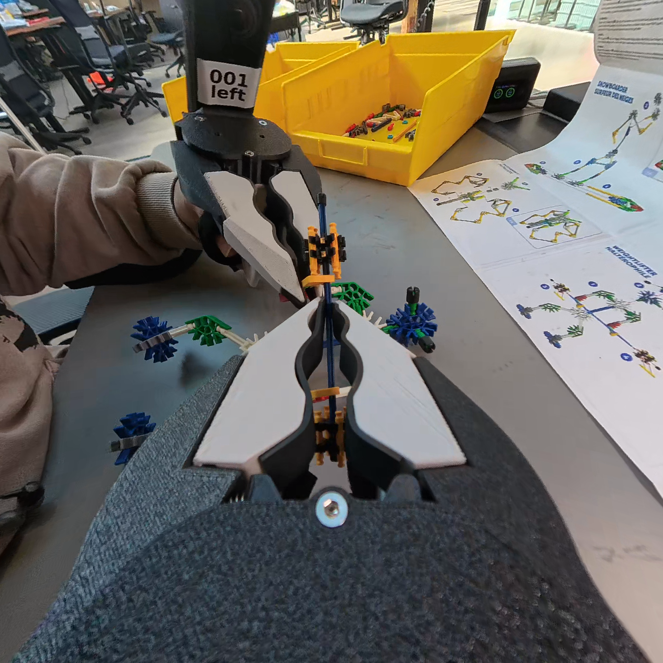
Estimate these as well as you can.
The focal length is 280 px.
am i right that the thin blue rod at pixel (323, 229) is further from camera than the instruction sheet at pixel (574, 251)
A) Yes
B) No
B)
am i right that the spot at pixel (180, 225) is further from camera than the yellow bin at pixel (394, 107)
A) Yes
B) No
B)
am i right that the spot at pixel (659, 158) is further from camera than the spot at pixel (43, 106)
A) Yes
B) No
B)
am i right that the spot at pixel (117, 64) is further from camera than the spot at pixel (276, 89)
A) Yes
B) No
A)
